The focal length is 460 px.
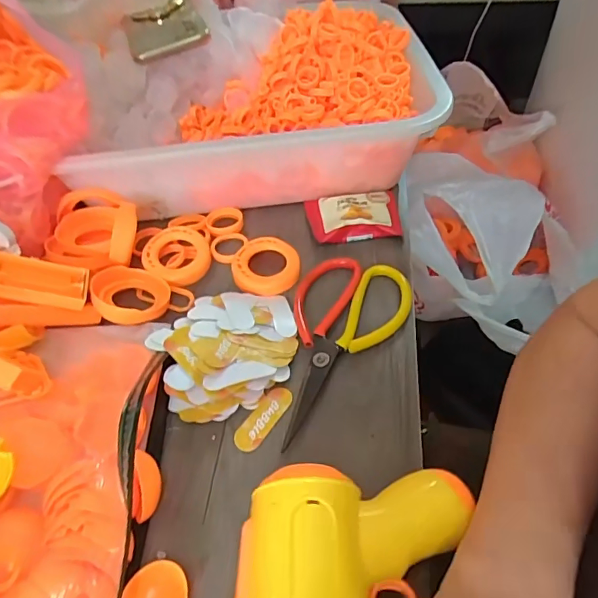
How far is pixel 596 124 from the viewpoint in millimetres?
927

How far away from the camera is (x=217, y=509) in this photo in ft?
0.910

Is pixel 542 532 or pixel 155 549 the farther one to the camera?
pixel 155 549

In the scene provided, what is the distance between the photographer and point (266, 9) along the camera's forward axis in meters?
0.753

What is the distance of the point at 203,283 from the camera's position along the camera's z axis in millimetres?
405

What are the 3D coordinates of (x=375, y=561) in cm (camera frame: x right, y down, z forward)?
(3.9, 13.4, 22.3)

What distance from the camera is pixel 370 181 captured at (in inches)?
17.72

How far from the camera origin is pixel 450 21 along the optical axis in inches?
36.14

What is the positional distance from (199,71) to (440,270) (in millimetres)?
351

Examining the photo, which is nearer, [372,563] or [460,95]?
[372,563]

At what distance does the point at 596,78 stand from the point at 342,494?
0.987 meters

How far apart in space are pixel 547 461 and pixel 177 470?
223 mm

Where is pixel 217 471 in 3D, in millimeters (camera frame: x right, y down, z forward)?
(-52, 112, 294)

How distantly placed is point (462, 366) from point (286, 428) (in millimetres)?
403

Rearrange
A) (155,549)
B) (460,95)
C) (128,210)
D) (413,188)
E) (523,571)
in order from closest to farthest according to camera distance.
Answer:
1. (523,571)
2. (155,549)
3. (128,210)
4. (413,188)
5. (460,95)

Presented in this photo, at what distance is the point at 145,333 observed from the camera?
35.7cm

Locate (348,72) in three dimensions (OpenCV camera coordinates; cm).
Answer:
(5.0, -22.1, 46.9)

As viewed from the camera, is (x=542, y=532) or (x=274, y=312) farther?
(x=274, y=312)

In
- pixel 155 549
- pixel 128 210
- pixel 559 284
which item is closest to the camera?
pixel 155 549

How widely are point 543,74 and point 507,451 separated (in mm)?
886

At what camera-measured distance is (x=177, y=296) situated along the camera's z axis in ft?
1.308

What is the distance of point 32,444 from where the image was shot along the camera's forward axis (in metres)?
0.292

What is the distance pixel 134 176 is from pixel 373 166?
208 mm
